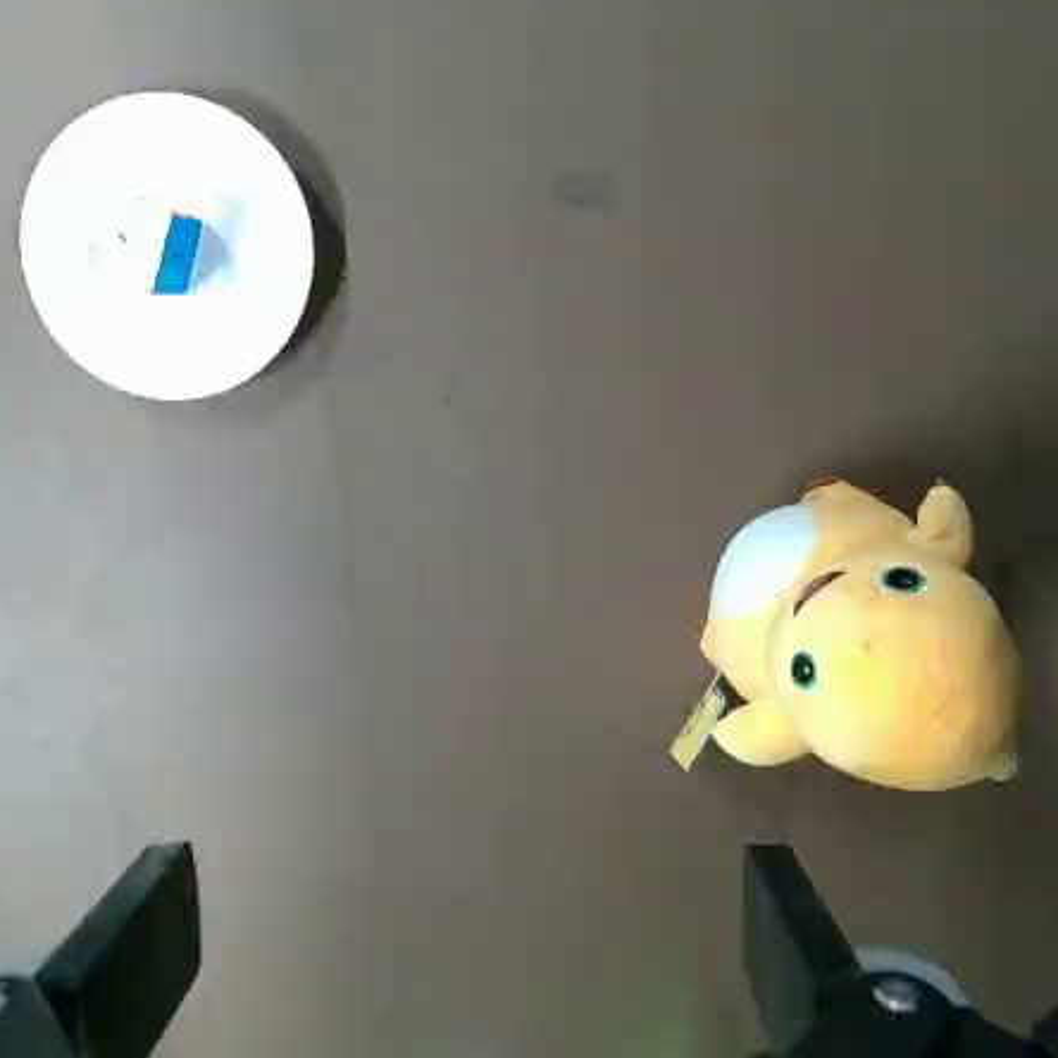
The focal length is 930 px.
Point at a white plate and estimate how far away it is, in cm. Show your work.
Pixel: (141, 156)
Endpoints: (166, 94), (166, 399)
Span in the image = 399 - 94 = 305 px
True span ≈ 18.5 cm
Depth = focal length * true span / span in the image = 930 * 18.5 / 305 = 56.4 cm
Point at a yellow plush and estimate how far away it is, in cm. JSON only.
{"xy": [856, 649], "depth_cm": 39.9}
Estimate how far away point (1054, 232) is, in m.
0.573
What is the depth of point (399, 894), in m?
0.659
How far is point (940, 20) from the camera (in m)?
0.554
